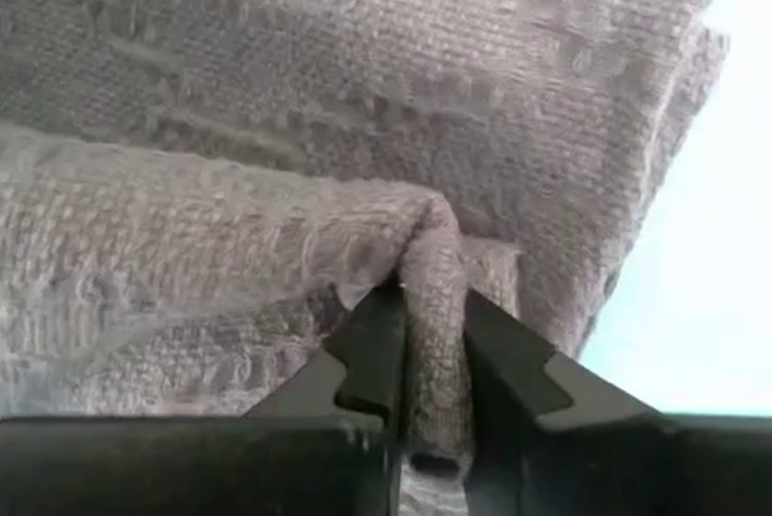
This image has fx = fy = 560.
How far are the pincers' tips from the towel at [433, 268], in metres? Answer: The fingertips are 0.018 metres from the towel at [433, 268].
